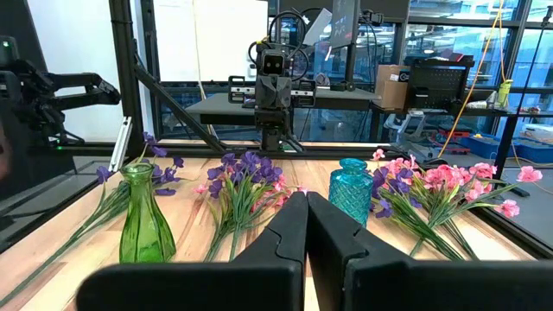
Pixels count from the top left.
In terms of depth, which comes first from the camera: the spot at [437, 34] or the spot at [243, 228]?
spot at [243, 228]
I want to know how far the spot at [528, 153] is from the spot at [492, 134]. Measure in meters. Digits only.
0.5
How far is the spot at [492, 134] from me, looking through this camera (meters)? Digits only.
3.9
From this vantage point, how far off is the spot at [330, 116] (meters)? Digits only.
3.3
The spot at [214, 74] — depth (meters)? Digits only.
3.2
